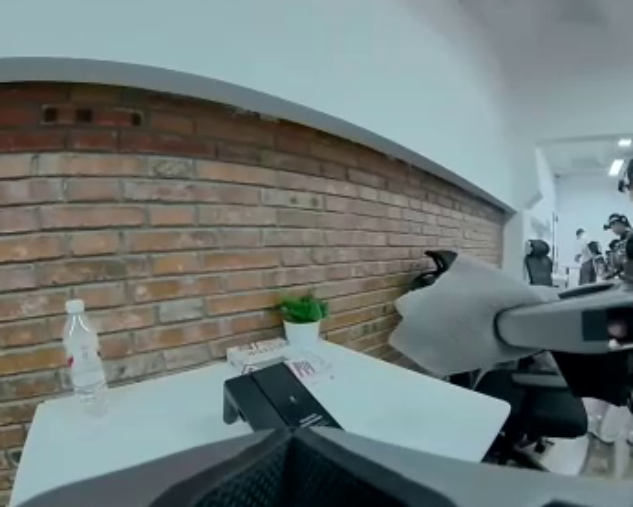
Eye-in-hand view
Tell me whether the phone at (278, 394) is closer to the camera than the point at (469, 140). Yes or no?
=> yes
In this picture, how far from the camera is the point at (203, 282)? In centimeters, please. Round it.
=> about 66 cm
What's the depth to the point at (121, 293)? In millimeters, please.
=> about 525 mm
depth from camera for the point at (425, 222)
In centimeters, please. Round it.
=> about 140 cm
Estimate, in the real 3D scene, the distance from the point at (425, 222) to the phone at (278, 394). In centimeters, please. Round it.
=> about 125 cm
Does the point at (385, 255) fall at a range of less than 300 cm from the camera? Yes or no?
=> yes
